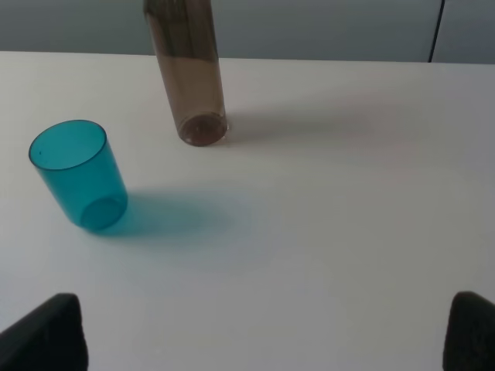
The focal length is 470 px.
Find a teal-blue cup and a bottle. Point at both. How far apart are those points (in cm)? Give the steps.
Teal-blue cup: at (71, 154), depth ≈ 45.0 cm
Bottle: at (181, 23), depth ≈ 42.8 cm
Gap across the image ≈ 15.9 cm
Depth gap = 45.0 − 42.8 = 2.2 cm
Total distance = √(gap across the image² + depth gap²) = √(15.9² + 2.2²) = 16.1 cm
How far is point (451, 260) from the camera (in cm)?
41.6
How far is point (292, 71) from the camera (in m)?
0.621
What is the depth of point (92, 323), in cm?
39.2
